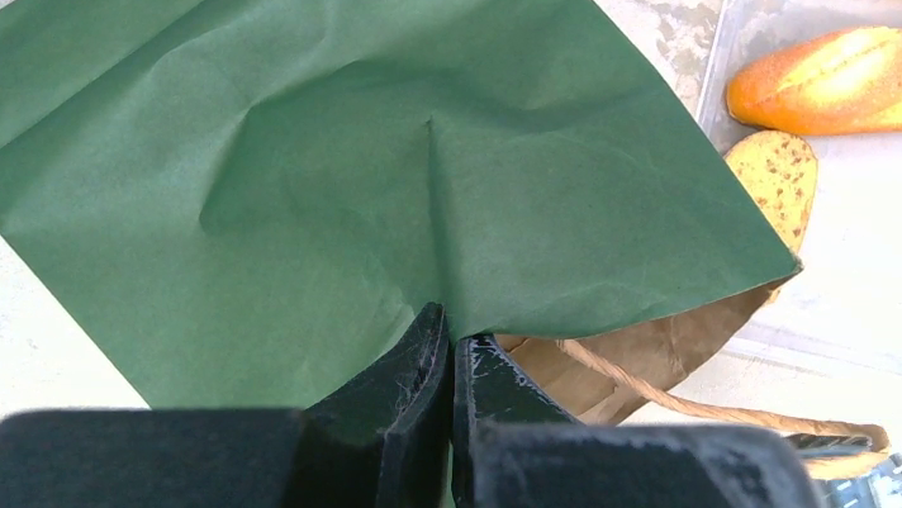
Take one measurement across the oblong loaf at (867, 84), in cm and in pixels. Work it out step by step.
Physical span ≈ 6.5 cm
Edge pixels: (864, 27), (871, 130)
Apparent span = sqrt((871 - 864)^2 + (130 - 27)^2) = 103 px
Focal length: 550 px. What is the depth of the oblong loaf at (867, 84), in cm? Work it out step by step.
Depth = focal length * physical span / apparent span = 550 * 6.5 / 103 = 34.7 cm
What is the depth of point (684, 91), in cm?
36.9
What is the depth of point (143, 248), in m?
0.226
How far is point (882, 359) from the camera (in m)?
0.403
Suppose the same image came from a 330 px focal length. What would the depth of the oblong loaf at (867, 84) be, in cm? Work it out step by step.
Depth = focal length * physical span / apparent span = 330 * 6.5 / 103 = 20.8 cm
